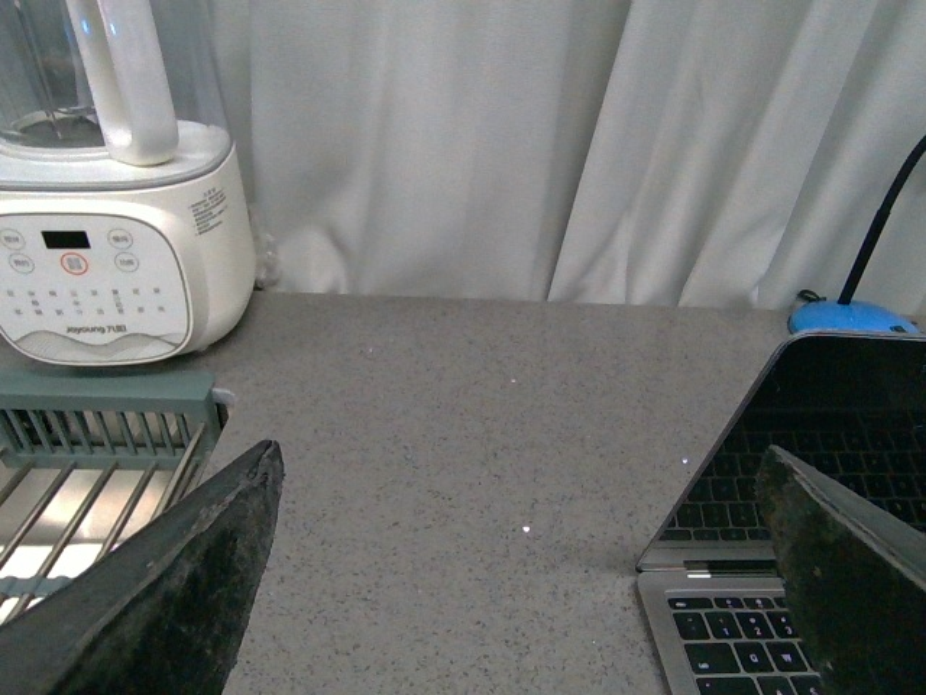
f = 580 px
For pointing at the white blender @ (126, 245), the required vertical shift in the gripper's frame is down.
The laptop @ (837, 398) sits 201 mm from the gripper's fingertips.
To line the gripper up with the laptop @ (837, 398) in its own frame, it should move 147 mm right and 69 mm down.
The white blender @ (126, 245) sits 439 mm from the gripper's fingertips.
